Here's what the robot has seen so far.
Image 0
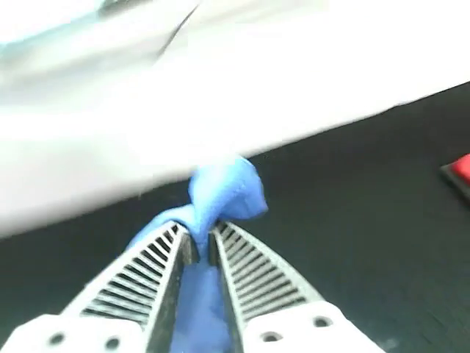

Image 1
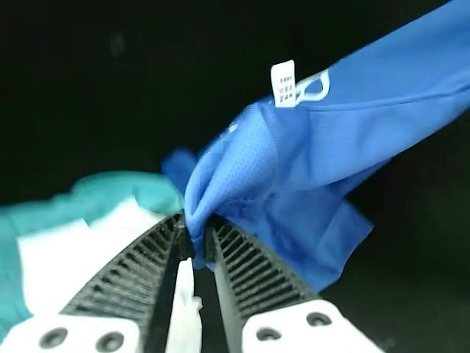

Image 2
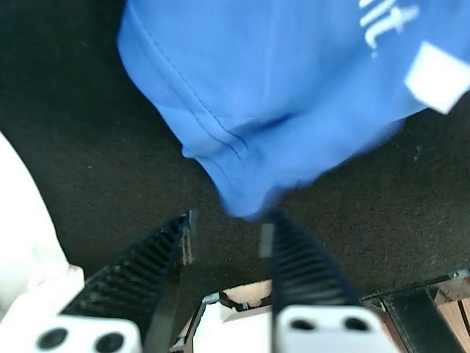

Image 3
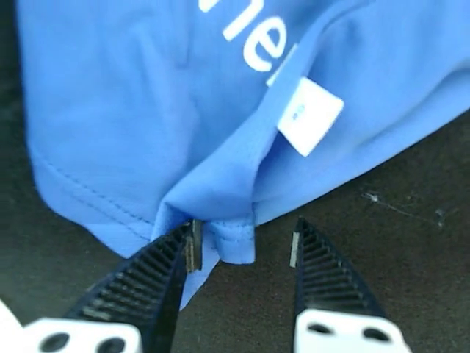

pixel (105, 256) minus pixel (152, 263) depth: 4.8 centimeters
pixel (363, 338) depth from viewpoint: 7.2 centimeters
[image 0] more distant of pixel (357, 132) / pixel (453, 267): Pixel (357, 132)
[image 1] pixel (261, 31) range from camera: 30.9 centimeters
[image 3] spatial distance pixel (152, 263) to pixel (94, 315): 2.2 centimeters
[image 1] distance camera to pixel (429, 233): 28.2 centimeters
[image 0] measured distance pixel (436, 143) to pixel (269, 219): 34.3 centimeters
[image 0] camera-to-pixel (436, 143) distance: 62.2 centimeters
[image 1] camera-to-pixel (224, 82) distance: 31.6 centimeters
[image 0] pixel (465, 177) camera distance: 52.7 centimeters
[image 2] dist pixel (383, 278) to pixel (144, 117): 19.3 centimeters
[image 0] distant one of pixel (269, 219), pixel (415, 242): Pixel (269, 219)
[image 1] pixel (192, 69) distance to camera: 32.0 centimeters
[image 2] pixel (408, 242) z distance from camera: 21.2 centimeters
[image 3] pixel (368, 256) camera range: 15.0 centimeters
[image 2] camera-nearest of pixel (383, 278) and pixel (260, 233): Pixel (260, 233)
